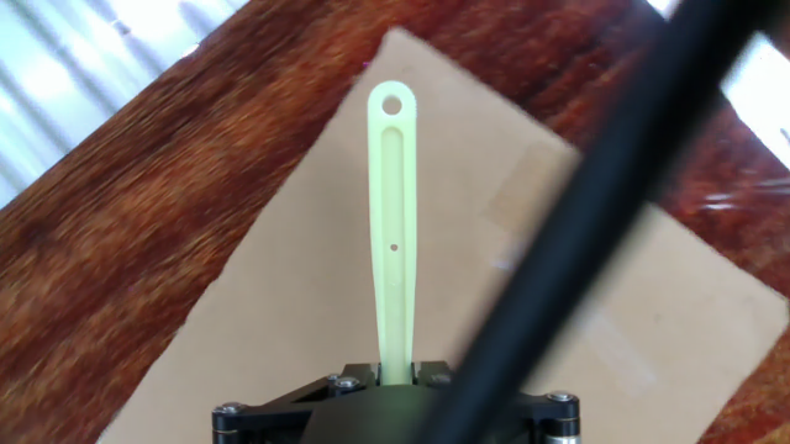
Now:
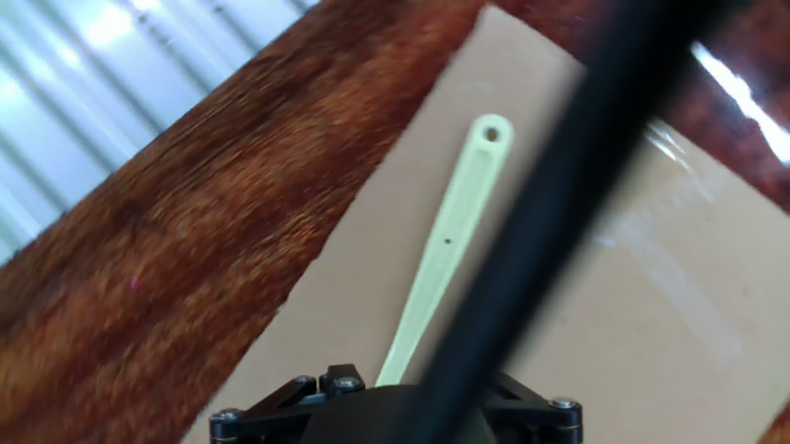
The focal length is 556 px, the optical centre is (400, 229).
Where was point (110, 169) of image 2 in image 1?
[18, 189]
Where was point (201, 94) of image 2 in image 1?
[107, 116]
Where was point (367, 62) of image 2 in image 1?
[270, 83]
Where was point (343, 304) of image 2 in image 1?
[242, 327]
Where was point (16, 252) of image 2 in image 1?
out of view
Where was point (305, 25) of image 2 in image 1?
[208, 46]
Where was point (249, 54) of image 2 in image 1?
[154, 77]
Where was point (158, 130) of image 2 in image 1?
[65, 151]
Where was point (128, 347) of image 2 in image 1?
[36, 363]
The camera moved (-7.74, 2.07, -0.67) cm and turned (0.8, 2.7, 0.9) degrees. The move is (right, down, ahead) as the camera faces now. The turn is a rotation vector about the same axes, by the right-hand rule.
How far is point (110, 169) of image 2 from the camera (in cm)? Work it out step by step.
Same point in image 1: (18, 189)
Lens distortion: small
Corrected for the turn = (18, 189) rotated by (-0.8, -2.7, -0.9) degrees = (-22, 202)
Shift in x = -22 - 110 = -132 px
Pixels from centre = -22 - 400 = -422 px
Depth = (focal length * move right - pixels from centre * move ahead) / shift = (556 * (-7.74) - (-422) * (-0.67)) / (-132) = (-4303.44 - 282.74) / (-132) = -4586.18 / (-132) = 34.7 cm
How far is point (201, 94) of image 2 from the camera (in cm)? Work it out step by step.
Same point in image 1: (107, 116)
Lens distortion: small
Corrected for the turn = (107, 116) rotated by (-0.8, -2.7, -0.9) degrees = (72, 126)
Shift in x = 72 - 201 = -129 px
Pixels from centre = 72 - 400 = -328 px
Depth = (focal length * move right - pixels from centre * move ahead) / shift = (556 * (-7.74) - (-328) * (-0.67)) / (-129) = (-4303.44 - 219.76) / (-129) = -4523.2 / (-129) = 35.1 cm
